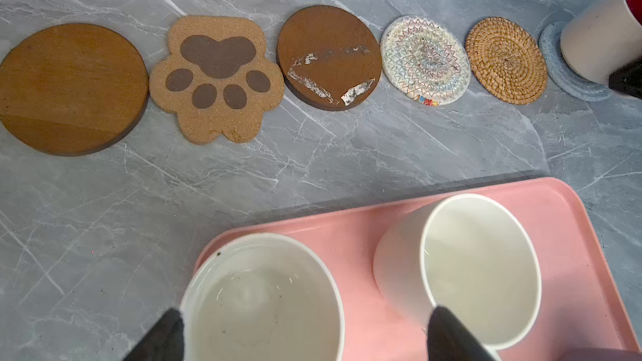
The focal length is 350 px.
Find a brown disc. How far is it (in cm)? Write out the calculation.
Pixel: (71, 77)
Endpoints: (70, 24), (70, 155)
Span in pixels = 155 − 24 = 131 px
Physical span ≈ 10.9 cm
Depth = focal length × physical span / span in pixels = 350 × 10.9 / 131 = 29.1 cm
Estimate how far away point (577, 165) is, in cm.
39.0
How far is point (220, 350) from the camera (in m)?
0.23
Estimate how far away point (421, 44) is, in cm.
38.9
